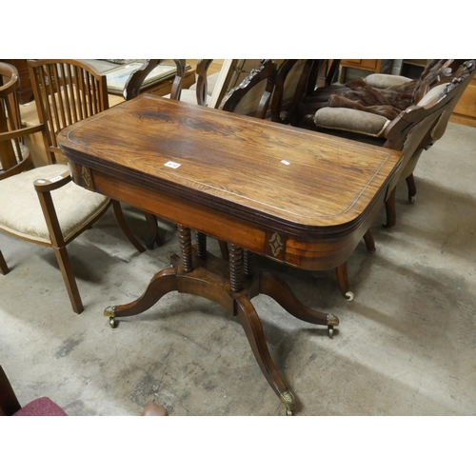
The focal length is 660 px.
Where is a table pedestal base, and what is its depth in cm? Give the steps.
Location: (231, 300)
Edge pixels: (157, 273), (330, 334)
Size in the image = √((330 - 157)² + (334 - 273)²) = 183 px
Physical size ≈ 56.2 cm
Distance from the camera = focal length · physical size / size in the image = 660 · 56.2 / 183 = 202.7 cm
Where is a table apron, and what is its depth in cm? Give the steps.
Location: (234, 226)
Edge pixels: (74, 180), (351, 251)
Size in the image = √((351 - 74)² + (251 - 180)²) = 286 px
Physical size ≈ 72.1 cm
Distance from the camera = focal length · physical size / size in the image = 660 · 72.1 / 286 = 166.4 cm
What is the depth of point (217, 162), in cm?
176.4
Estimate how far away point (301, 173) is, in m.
1.72
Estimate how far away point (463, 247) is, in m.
2.54
